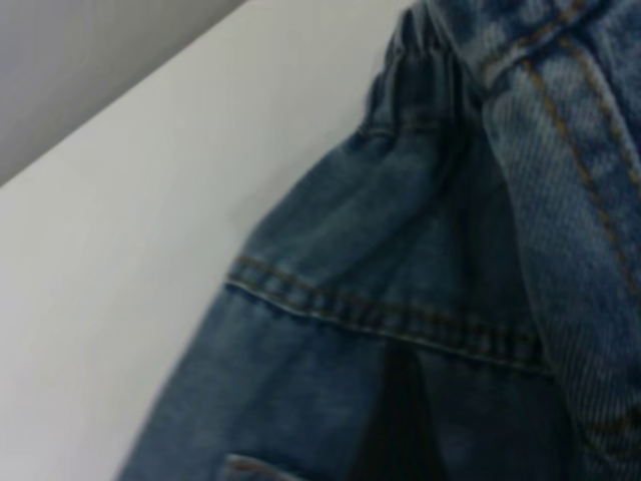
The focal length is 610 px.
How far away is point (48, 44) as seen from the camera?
317 millimetres

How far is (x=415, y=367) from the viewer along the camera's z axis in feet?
0.38

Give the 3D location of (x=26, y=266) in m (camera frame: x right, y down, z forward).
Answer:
(-0.106, 0.006, 0.219)

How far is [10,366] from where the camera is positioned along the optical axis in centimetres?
20.6

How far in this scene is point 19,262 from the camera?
220mm

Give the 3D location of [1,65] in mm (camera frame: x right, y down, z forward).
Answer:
(-163, -91, 309)

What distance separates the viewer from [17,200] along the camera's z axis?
23.2 cm

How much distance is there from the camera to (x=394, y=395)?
10.3 centimetres

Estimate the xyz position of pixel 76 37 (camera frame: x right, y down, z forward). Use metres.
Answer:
(-0.131, -0.110, 0.323)

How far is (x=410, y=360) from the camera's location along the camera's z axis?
118 mm

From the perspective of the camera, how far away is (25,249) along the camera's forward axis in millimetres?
221

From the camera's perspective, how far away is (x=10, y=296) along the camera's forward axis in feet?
0.71
